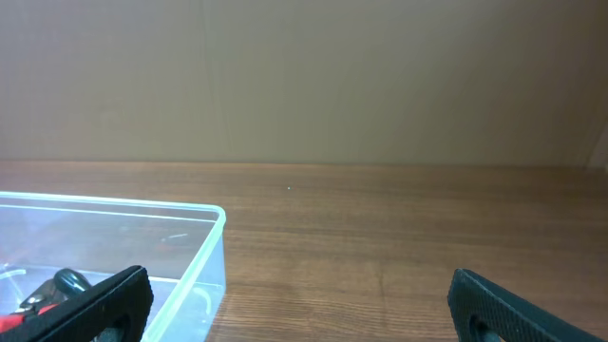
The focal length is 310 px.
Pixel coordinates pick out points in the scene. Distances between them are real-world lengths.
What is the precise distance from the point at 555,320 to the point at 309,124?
561 millimetres

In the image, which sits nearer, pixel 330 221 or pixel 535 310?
pixel 535 310

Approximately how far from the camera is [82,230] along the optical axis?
1.125 ft

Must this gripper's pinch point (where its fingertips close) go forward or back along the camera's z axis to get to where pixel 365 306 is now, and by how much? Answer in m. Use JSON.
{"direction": "forward", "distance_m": 0.221}

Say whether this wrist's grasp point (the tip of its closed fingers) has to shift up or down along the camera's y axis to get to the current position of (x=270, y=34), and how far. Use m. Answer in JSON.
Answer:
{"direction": "up", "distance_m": 0.272}

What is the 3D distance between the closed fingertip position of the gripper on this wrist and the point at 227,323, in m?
0.244

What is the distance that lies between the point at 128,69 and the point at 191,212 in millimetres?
417

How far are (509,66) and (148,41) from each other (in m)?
0.649

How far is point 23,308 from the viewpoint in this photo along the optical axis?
12.35 inches

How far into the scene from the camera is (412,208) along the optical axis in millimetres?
481

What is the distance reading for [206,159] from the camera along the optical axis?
65.8cm

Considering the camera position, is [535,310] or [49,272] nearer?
[535,310]

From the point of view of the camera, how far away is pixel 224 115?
0.611 m

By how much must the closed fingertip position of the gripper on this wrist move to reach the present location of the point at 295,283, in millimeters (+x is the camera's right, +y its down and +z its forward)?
(-6, 92, 250)

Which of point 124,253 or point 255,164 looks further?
point 255,164

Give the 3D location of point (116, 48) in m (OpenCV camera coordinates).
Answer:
(-0.343, -0.224, 0.567)

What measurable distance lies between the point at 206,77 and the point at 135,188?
241mm

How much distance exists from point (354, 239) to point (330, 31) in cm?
35.4

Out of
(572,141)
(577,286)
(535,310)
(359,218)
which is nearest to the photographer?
(535,310)

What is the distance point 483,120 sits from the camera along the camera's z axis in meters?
0.585

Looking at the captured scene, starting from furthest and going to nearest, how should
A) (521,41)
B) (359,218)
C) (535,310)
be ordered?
(521,41) → (359,218) → (535,310)

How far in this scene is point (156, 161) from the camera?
25.99 inches

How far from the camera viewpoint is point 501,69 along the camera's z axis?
544 mm

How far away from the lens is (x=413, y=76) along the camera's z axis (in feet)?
1.831

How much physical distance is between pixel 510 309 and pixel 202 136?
2.057ft

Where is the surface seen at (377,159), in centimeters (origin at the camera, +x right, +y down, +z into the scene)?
(15.7, -2.2, 63.4)

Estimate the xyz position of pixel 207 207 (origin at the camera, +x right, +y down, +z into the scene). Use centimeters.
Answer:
(-9.5, 3.8, 31.2)
